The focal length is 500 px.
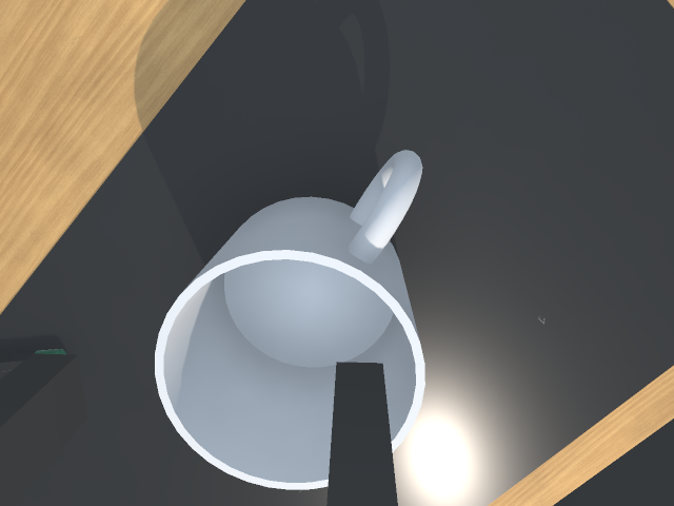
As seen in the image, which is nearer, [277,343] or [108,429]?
[277,343]

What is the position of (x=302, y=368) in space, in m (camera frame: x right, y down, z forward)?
(-0.017, 0.057, 0.250)

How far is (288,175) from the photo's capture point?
0.228 metres

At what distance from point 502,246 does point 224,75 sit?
5.75 inches

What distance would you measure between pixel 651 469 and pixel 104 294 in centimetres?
64.8

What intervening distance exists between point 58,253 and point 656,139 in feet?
0.913

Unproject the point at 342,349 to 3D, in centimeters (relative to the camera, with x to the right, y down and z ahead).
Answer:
(0.3, 4.8, 24.8)

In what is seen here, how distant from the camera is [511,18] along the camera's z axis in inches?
8.06

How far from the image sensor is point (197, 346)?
20.0 cm

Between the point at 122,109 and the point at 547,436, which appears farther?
the point at 547,436

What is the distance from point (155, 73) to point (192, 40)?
0.022 m

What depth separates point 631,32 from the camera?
0.671 feet

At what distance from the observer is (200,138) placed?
224 mm

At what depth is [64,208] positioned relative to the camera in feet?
0.778

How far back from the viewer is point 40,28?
214 millimetres

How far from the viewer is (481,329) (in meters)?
0.247

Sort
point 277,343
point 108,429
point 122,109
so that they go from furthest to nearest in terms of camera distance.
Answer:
point 108,429
point 277,343
point 122,109
